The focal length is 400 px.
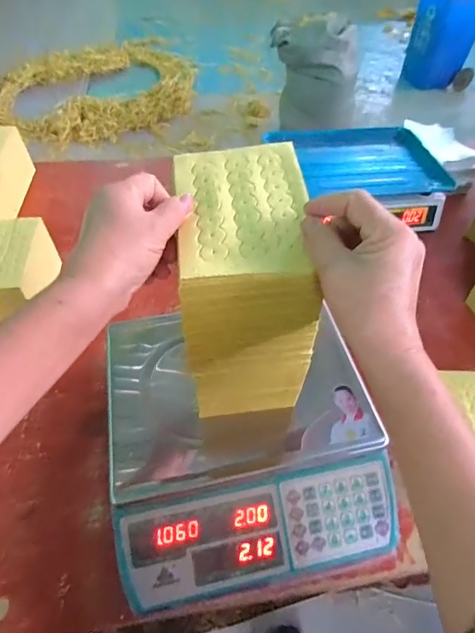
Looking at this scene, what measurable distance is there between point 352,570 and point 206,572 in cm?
16.0

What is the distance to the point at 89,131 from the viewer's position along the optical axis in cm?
250.4

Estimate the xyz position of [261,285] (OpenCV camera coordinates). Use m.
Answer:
(0.019, -0.024, 0.304)

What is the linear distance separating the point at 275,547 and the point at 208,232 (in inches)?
12.88

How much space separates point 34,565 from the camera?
0.44 meters

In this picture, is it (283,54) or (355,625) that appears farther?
(283,54)

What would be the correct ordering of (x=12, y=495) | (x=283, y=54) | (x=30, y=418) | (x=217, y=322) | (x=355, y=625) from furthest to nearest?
(x=283, y=54) > (x=355, y=625) > (x=30, y=418) > (x=12, y=495) > (x=217, y=322)

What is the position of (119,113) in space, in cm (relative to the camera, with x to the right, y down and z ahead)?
(-76.6, -131.9, 256.6)

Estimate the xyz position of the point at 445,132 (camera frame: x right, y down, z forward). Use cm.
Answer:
(48.0, -42.5, 91.5)

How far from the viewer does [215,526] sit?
0.41m

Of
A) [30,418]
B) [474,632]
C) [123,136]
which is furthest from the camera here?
[123,136]

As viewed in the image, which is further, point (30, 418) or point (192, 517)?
point (30, 418)

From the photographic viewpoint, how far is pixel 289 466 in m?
0.42

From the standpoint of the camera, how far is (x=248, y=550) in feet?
1.34

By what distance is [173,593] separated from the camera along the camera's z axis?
394 millimetres

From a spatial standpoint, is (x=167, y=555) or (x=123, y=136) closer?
(x=167, y=555)

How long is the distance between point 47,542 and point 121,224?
392 mm

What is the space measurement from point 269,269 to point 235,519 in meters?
0.27

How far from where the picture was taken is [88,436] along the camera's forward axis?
0.52 m

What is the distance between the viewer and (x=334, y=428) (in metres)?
0.44

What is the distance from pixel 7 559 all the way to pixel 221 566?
0.800 feet

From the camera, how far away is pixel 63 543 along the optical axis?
45.2 cm

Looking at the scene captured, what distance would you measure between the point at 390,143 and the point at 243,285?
698 mm
